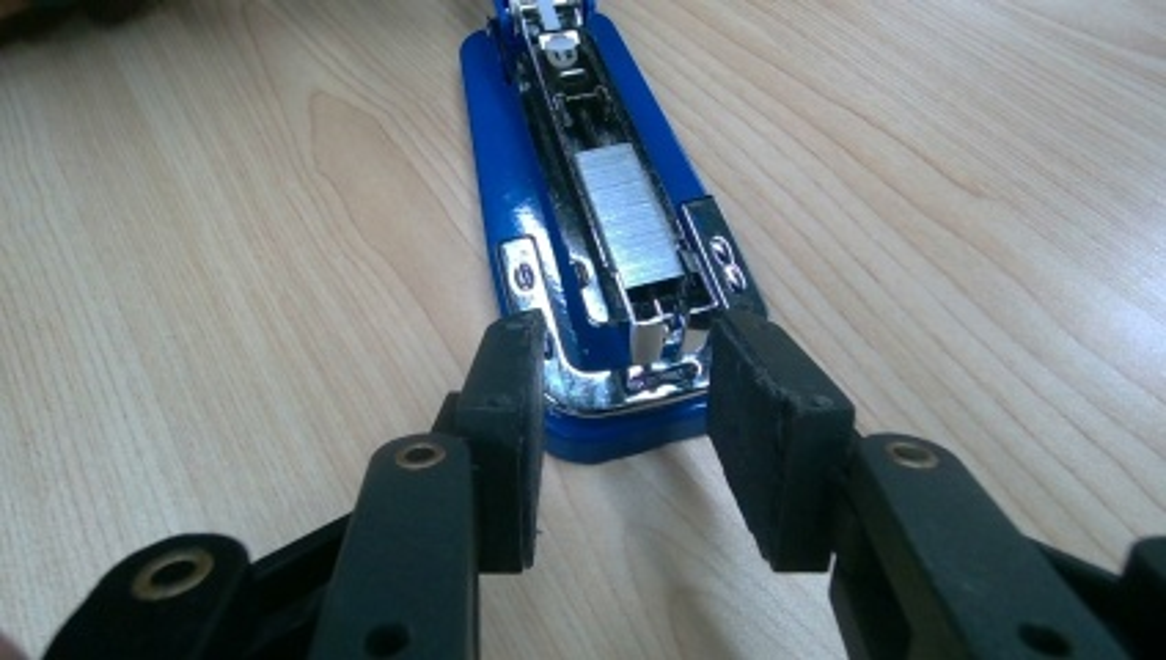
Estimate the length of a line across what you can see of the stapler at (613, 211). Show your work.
True span ≈ 5.6 cm
Opposite edges: (490, 253), (699, 182)
Span in the image = sqrt((699 - 490)^2 + (253 - 182)^2) = 221 px
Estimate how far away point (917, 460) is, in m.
0.06
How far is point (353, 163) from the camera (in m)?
0.17
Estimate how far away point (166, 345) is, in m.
0.15
